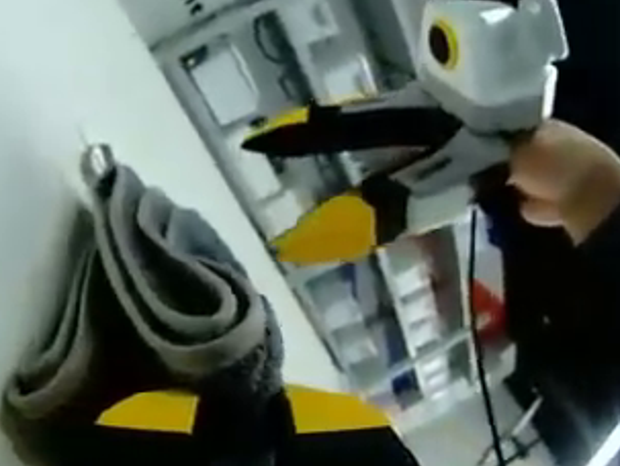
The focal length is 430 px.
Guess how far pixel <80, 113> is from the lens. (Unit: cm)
That's 27.5 cm.
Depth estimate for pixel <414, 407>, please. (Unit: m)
4.736 m from the camera.
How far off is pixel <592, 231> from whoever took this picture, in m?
The camera is 0.228 m from pixel <592, 231>.
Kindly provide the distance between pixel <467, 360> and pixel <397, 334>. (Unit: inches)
34.1 in
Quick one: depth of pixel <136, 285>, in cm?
That's 14.0 cm.
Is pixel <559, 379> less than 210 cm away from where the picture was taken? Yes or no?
No.
